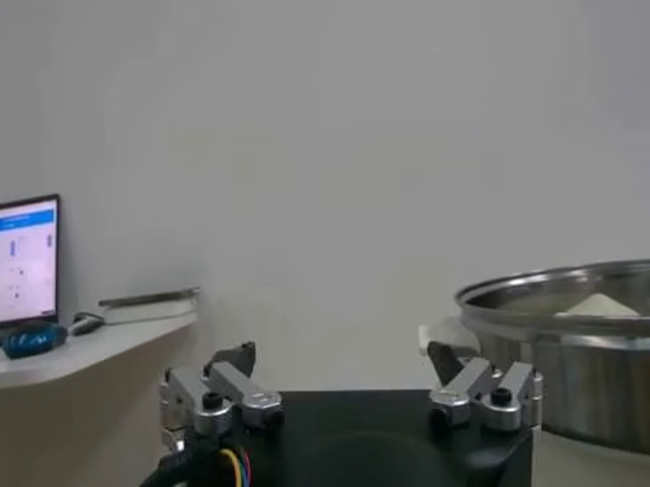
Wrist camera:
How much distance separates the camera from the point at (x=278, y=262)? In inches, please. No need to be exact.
29 in
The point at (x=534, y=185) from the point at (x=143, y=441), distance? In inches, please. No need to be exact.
31 in
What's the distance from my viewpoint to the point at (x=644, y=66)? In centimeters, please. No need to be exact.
67 cm
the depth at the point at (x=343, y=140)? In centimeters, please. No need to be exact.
72 cm
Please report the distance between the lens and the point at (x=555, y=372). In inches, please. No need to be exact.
10 in
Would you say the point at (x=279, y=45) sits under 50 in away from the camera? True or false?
true
